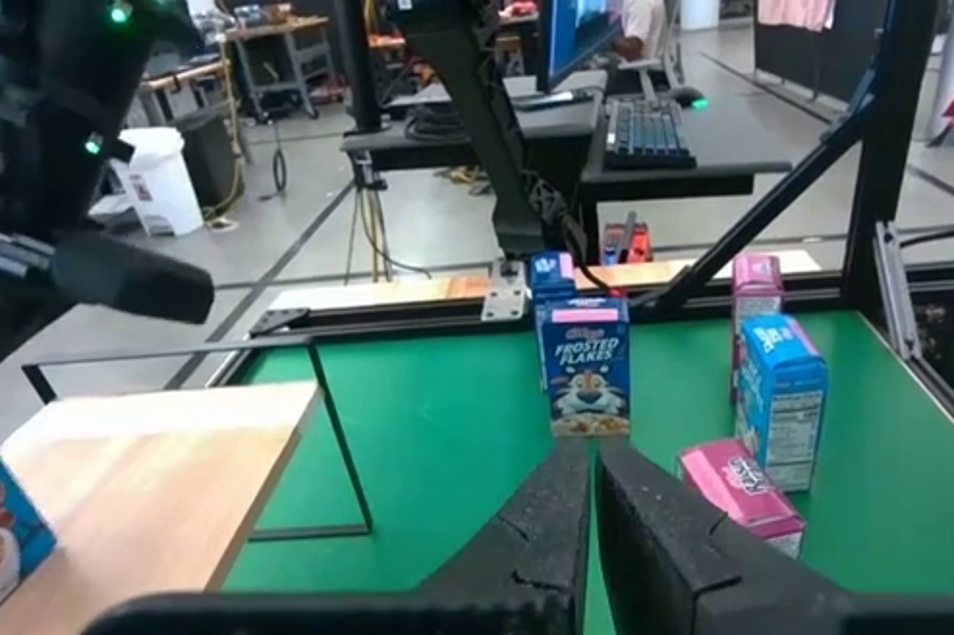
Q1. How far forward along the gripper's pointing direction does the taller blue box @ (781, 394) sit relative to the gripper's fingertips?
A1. 0.302 metres.

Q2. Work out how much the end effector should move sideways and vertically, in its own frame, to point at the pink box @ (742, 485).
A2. 0.099 metres to the right / 0.123 metres down.

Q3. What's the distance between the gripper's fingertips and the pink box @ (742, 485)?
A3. 0.247 metres.

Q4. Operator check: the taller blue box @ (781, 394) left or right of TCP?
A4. Right.

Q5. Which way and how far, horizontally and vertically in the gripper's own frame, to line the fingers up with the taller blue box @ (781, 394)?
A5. 0.160 metres to the right / 0.119 metres down.

